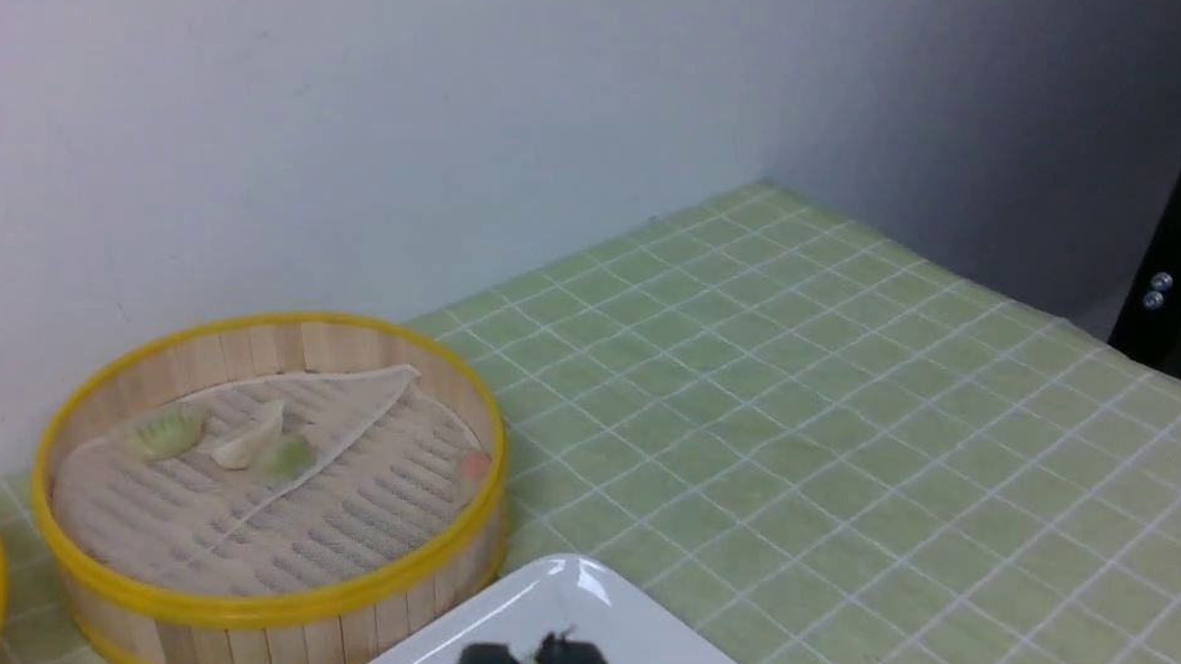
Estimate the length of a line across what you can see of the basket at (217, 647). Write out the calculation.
Real size ≈ 25.0 cm
Edge pixels: (63, 583), (500, 417)
Apparent size = √((500 - 63)² + (583 - 417)²) = 467 px
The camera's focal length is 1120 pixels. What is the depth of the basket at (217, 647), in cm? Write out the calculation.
Distance from the camera = focal length · real size / apparent size = 1120 · 25.0 / 467 = 60.0 cm
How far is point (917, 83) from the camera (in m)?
1.13
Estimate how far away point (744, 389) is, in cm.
79.4
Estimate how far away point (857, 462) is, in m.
0.73
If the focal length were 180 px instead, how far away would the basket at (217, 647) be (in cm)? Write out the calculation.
Distance from the camera = focal length · real size / apparent size = 180 · 25.0 / 467 = 9.6 cm
